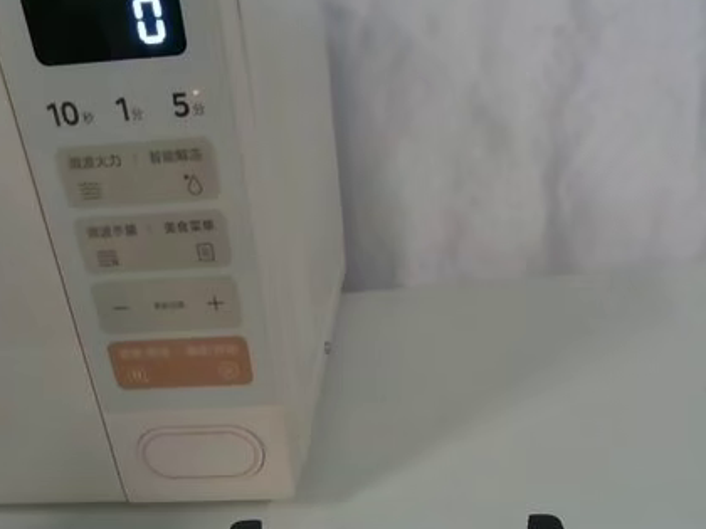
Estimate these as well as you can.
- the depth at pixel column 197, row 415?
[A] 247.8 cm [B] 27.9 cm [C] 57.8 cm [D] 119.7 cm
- [B] 27.9 cm
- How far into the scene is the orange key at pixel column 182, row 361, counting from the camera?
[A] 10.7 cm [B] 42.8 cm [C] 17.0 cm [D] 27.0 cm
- [D] 27.0 cm
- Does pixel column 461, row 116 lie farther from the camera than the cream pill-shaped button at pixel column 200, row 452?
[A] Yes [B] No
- [A] Yes
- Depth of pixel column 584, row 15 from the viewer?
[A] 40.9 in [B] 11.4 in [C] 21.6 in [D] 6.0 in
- [C] 21.6 in
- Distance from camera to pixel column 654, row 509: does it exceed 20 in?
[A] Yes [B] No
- [B] No
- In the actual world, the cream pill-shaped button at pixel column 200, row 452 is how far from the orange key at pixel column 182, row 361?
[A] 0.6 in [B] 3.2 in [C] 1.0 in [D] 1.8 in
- [D] 1.8 in
